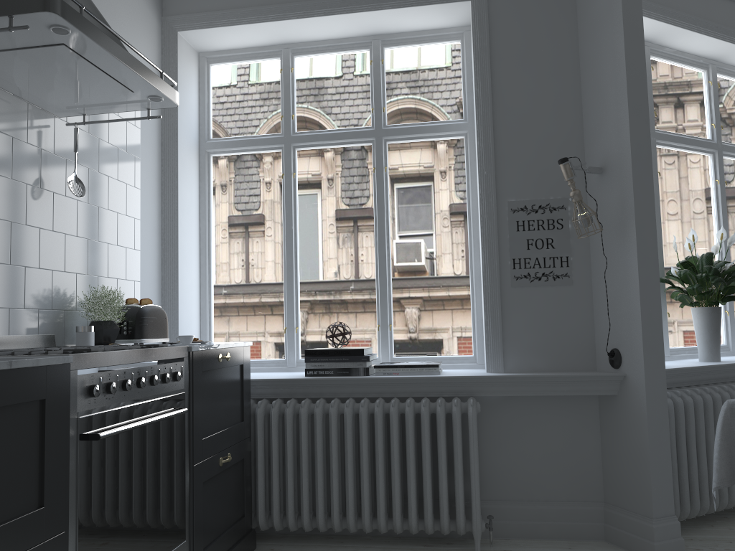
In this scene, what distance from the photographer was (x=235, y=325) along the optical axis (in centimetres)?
394

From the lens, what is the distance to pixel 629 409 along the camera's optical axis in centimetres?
304

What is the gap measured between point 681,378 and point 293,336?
2.18 metres

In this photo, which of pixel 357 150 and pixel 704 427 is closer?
pixel 704 427

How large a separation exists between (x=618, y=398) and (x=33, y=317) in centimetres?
266

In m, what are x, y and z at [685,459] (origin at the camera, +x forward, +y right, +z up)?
(3.21, 1.61, -0.93)

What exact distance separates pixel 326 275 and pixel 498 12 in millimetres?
1772

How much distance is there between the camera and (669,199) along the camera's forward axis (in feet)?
13.5

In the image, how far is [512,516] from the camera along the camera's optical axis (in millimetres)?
3243

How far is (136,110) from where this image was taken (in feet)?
8.87

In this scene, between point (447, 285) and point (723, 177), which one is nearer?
point (447, 285)

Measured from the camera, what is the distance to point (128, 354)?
2.11 m

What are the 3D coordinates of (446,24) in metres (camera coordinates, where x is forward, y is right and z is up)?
(3.77, 0.47, 1.49)

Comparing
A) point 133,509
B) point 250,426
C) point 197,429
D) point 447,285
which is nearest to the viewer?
point 133,509

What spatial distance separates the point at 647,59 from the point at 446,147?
1477mm

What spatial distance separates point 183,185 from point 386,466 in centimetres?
199

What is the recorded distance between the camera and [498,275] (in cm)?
335

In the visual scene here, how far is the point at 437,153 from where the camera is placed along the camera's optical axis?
3.82 metres

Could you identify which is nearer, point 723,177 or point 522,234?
point 522,234

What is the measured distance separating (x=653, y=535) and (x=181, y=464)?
6.90 feet

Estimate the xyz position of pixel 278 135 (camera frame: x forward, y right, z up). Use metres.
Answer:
(3.97, -0.55, 0.87)

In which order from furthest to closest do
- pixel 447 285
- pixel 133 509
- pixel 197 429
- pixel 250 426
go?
pixel 447 285
pixel 250 426
pixel 197 429
pixel 133 509

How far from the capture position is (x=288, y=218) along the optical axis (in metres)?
3.90
